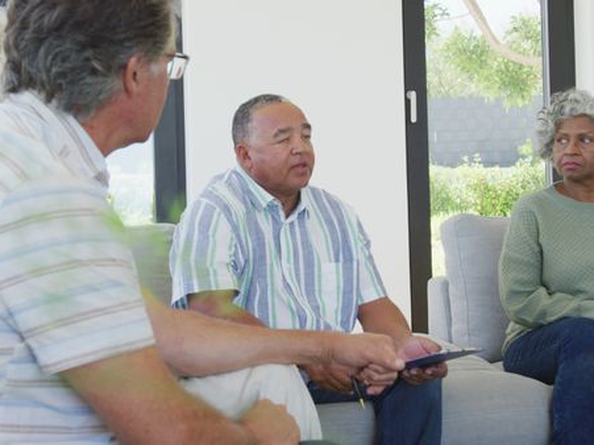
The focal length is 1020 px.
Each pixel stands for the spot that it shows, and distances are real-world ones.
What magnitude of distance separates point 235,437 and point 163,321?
22 centimetres

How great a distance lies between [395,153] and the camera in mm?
5156

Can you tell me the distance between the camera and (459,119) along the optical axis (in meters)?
5.40

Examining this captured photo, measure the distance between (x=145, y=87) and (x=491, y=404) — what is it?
5.50 feet

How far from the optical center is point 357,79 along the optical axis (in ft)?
16.8

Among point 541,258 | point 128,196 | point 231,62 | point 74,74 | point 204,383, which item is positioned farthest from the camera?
point 231,62

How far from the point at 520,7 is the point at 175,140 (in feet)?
6.61

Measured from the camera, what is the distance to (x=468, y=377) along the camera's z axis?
2.58 m

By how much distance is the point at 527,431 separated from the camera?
2.49 m

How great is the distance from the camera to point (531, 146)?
557cm

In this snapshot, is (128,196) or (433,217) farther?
(433,217)

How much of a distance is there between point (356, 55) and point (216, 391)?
402 cm

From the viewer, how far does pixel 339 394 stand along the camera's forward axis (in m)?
2.33

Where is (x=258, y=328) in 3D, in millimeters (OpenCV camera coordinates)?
(-55, 152, 1452)

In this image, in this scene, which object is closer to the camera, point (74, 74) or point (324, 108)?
point (74, 74)

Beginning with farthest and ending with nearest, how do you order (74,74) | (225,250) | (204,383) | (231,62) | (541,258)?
(231,62)
(541,258)
(225,250)
(204,383)
(74,74)

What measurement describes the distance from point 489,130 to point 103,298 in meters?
4.93

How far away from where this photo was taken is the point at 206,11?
194 inches

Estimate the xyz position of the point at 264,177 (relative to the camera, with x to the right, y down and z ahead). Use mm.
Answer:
(-79, -109, 2443)

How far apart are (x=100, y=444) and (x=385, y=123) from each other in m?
4.29

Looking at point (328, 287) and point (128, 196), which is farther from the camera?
point (328, 287)

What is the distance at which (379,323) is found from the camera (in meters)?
2.38

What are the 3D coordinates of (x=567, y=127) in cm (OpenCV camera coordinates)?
(82, -29, 308)
